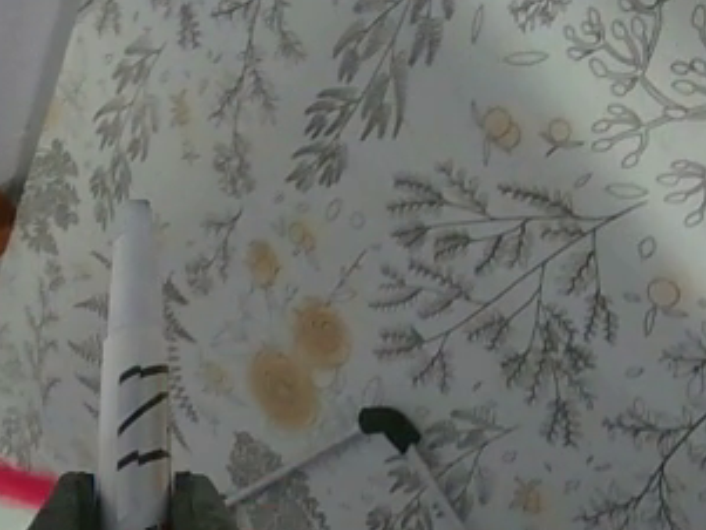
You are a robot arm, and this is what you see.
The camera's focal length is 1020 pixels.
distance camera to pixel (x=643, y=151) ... 30.2 cm
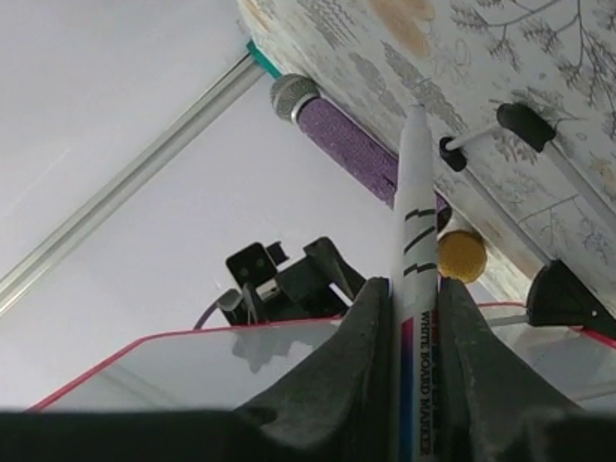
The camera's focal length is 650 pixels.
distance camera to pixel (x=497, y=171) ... 33.9 cm
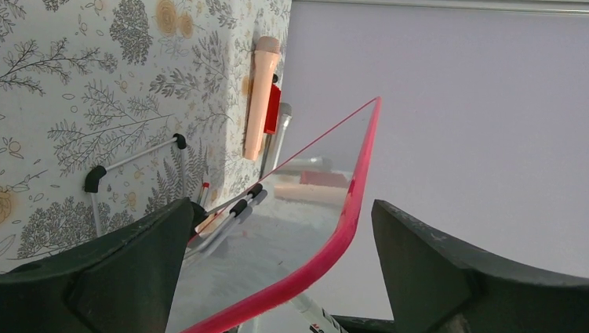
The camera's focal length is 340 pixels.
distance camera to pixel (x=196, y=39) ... 43.2 cm
